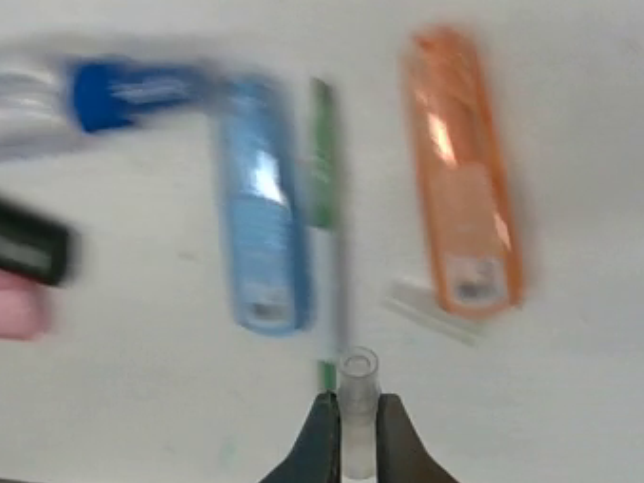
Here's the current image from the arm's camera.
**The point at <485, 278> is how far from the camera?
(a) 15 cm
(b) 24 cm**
b

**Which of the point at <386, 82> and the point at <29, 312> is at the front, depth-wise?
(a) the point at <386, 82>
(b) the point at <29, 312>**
a

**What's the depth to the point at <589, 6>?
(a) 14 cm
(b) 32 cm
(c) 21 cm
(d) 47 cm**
c

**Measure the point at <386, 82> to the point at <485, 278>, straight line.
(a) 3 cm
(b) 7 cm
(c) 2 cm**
b

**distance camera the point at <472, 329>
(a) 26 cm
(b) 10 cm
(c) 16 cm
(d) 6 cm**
a

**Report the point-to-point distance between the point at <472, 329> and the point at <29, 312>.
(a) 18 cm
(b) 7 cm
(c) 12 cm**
a

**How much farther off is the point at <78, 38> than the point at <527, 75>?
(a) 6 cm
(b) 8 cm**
a

